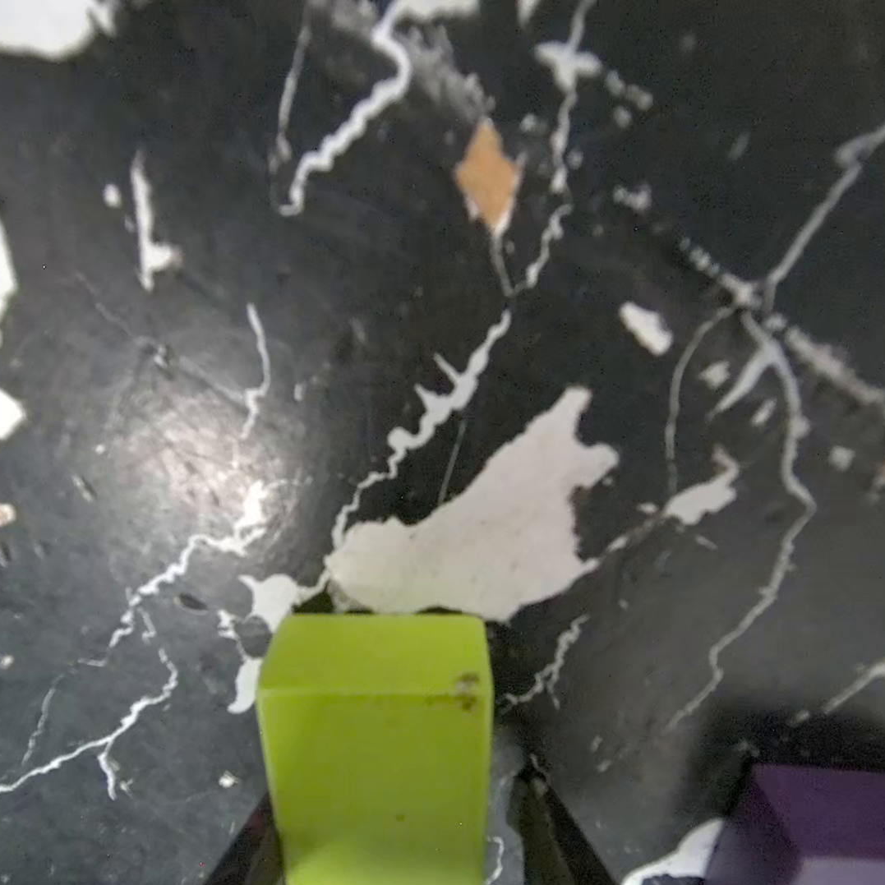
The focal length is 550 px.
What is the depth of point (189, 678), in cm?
8.5
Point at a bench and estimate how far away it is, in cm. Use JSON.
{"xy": [158, 426], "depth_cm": 6.9}
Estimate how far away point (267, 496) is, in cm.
7.2
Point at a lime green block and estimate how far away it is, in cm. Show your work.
Position in the image: (376, 794)
Edges: (270, 799), (488, 799)
Size in pixels = 488 - 270 = 218 px
Real size ~ 2.8 cm
Depth = focal length * real size / size in pixels = 550 * 2.8 / 218 = 7.1 cm
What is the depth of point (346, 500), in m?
0.072
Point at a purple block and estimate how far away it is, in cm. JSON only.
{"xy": [841, 878], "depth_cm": 7.6}
